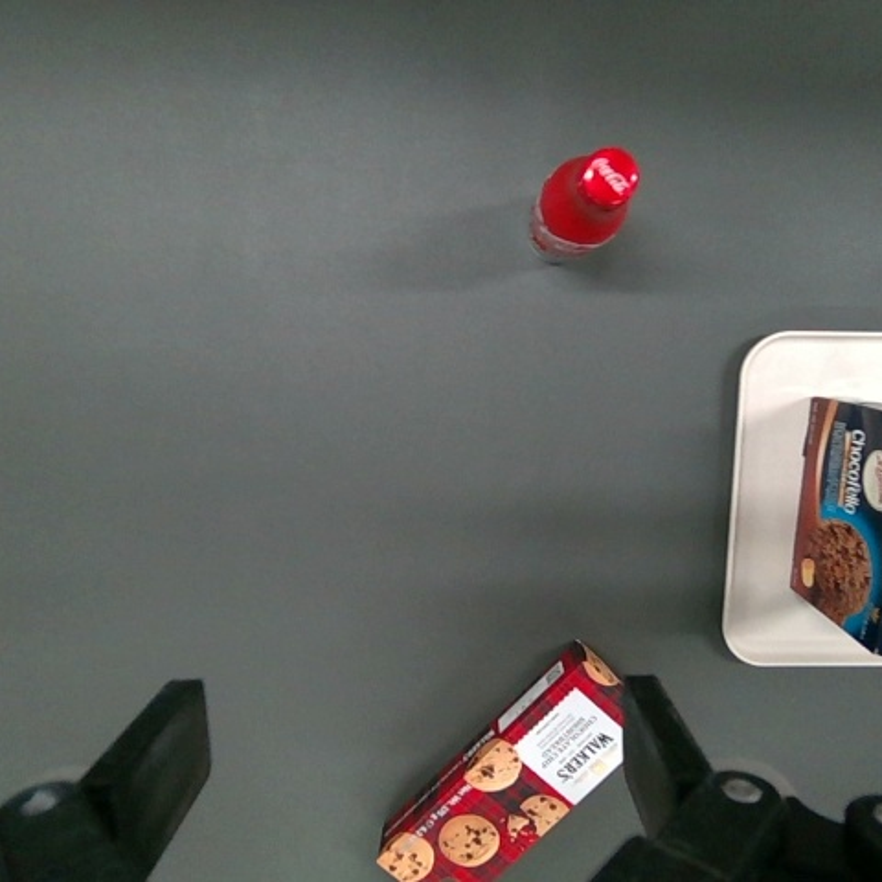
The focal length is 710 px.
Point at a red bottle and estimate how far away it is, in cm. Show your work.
Position in the image: (579, 210)
Opposite edges: (564, 162), (603, 241)
Apparent size = sqrt((603 - 564)^2 + (241 - 162)^2) = 88 px
Actual size: about 4.8 cm
Distance = focal length * actual size / apparent size = 710 * 4.8 / 88 = 38.7 cm
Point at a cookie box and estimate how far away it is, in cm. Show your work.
Position in the image: (552, 748)
Opposite edges: (471, 742), (551, 825)
Apparent size = sqrt((551 - 471)^2 + (825 - 742)^2) = 115 px
Actual size: about 8.4 cm
Distance = focal length * actual size / apparent size = 710 * 8.4 / 115 = 51.9 cm
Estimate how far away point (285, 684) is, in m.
0.56
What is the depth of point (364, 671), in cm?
56.3
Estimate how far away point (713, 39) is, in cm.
48.4
